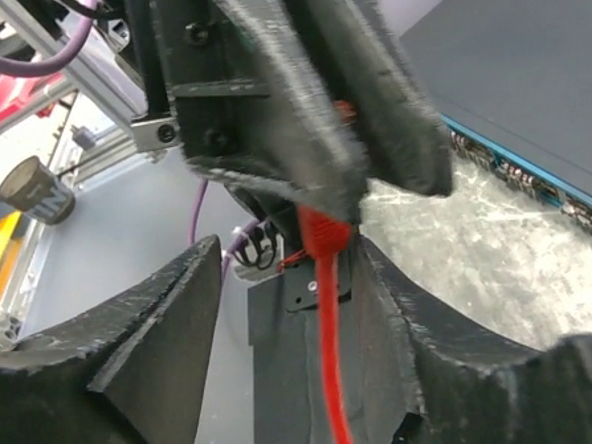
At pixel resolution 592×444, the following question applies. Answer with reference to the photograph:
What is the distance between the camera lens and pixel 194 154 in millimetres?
155

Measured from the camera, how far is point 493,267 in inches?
16.80

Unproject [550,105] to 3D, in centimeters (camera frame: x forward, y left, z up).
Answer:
(43.1, -21.6, 9.9)

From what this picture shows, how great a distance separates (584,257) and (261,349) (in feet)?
0.938

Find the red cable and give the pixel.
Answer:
[335, 398]

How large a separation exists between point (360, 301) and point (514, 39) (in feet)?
1.554

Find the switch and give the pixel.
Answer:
(586,41)

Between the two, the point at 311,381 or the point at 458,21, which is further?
the point at 458,21

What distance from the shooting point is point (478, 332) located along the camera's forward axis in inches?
3.19

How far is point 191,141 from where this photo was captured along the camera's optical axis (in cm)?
15.3

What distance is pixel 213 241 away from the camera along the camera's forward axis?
0.140m

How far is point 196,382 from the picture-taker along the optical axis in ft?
0.391

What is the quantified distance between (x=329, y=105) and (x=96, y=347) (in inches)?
2.38

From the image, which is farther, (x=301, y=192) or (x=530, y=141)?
(x=530, y=141)

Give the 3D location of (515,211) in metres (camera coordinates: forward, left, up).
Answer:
(0.443, -0.188, 0.009)

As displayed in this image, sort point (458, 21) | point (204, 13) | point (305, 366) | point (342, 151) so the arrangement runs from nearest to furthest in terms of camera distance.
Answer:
point (342, 151) < point (204, 13) < point (305, 366) < point (458, 21)

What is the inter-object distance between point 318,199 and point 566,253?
360 mm

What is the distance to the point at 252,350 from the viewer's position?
0.503 metres

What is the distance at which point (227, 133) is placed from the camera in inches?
5.99
